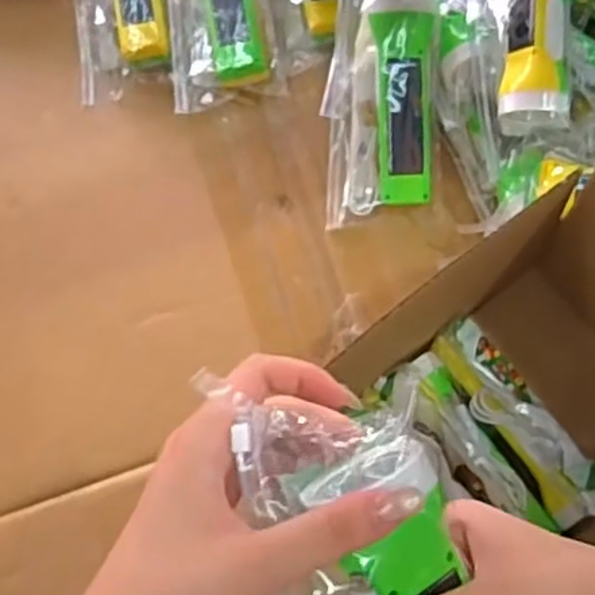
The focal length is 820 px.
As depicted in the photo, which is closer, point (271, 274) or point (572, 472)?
point (572, 472)

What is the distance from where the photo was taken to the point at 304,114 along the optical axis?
28.33 inches

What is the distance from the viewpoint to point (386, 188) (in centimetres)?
67.2

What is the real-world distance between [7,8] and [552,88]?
51.3 cm

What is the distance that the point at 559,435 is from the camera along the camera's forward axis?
0.561m

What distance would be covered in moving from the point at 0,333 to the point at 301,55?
1.141ft

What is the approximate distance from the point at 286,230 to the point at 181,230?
9.1cm

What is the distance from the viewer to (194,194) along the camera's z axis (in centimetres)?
72.4

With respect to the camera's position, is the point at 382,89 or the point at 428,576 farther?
the point at 382,89

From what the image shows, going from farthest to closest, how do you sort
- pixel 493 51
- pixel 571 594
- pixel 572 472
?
pixel 493 51 → pixel 572 472 → pixel 571 594

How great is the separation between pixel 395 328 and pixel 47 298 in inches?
14.09

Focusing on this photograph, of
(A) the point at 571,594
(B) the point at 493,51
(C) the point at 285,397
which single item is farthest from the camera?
(B) the point at 493,51

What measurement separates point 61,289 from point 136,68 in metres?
0.203

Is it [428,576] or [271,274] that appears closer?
[428,576]

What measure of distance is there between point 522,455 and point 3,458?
1.316 feet

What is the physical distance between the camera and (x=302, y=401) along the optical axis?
0.346 meters

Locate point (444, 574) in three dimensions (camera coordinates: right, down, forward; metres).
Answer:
(0.058, 0.109, 0.323)

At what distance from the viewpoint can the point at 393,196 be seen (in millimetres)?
672

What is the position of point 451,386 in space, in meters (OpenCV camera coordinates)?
(0.114, 0.065, 0.597)

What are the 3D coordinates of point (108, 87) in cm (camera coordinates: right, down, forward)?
(-16.6, -18.9, 76.3)

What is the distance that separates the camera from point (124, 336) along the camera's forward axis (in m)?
0.703

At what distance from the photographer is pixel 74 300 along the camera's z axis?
720mm

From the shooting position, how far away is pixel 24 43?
0.783 meters
